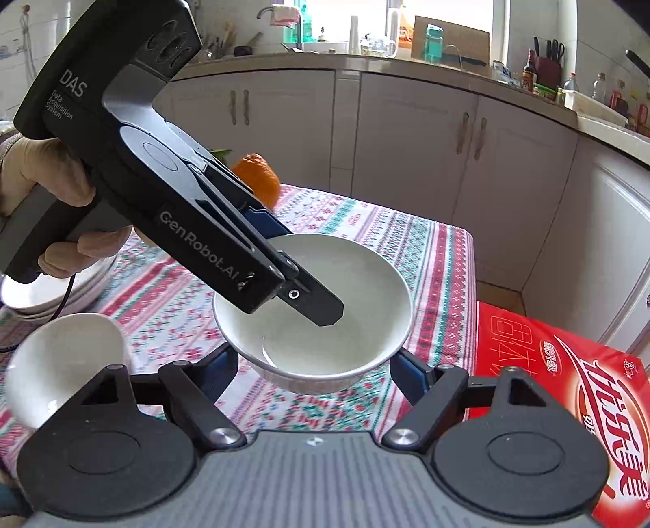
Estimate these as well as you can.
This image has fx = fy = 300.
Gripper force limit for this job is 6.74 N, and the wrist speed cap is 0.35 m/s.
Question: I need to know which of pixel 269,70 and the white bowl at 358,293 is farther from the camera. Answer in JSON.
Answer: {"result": "pixel 269,70"}

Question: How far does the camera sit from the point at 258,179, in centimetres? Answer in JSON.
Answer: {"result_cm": 41.5}

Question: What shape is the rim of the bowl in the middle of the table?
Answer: It is round.

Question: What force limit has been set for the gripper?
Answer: 6.74 N

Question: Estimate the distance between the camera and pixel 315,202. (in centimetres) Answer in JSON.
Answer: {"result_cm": 49.9}

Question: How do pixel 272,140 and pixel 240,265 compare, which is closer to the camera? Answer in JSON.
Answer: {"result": "pixel 240,265"}

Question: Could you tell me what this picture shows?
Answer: A gripper and a gloved hand holding a black handheld device are at a kitchen table with a patterned cloth, white bowls, stacked dishes and a red package, with cabinets and a counter behind.

